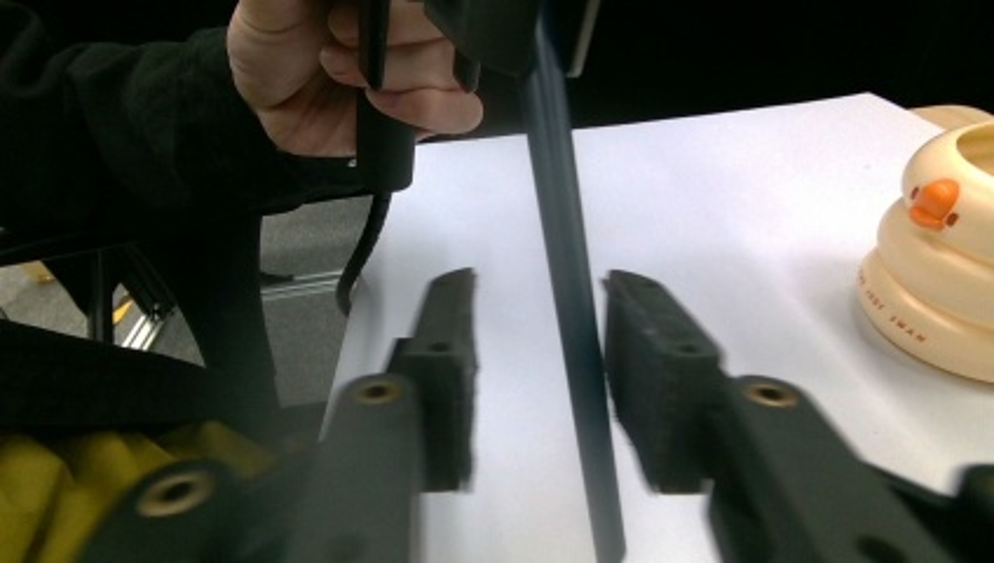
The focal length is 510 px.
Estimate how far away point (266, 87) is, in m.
0.204
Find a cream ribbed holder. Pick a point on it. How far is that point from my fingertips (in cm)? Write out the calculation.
Where the fingertips would meet: at (536, 310), depth ≈ 11.2 cm
Cream ribbed holder: at (927, 270), depth ≈ 23.6 cm
Ahead = object depth - fingertip depth = 23.6 - 11.2 = 12.4 cm
Right of the fingertips ≈ 19.3 cm
Down from the fingertips ≈ -1.1 cm
Straight-line distance = √(ahead² + right² + down²) = √(12.4² + 19.3² + (-1.1)²) = 23.0 cm
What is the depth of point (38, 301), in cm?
173.4
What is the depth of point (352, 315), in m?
0.336
